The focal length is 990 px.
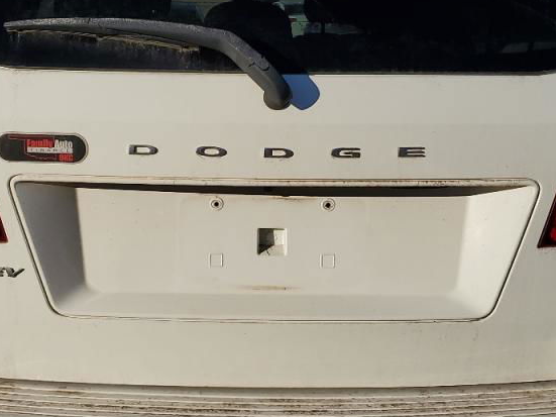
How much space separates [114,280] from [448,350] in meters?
0.70

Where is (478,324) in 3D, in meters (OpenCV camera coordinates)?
(0.41, 0.24, 2.03)

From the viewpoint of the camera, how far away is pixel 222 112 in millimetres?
1914

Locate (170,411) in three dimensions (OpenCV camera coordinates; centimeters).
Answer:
(-21, 40, 194)

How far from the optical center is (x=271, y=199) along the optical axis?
1.98 m

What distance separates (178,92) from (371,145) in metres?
0.39

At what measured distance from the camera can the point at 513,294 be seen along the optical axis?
2021 millimetres

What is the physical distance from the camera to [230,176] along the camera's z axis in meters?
1.93

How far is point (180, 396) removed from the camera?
78.4 inches

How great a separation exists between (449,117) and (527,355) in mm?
520

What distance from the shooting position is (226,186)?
1959 millimetres

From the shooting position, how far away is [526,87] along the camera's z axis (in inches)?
78.8

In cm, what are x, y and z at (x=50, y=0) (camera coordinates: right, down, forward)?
(-50, -46, 217)

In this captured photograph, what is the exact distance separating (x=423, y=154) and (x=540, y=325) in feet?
1.42

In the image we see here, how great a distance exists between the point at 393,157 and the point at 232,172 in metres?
0.31

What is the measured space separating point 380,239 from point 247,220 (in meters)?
0.27

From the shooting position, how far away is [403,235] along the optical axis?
2.02 m

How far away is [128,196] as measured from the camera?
197cm
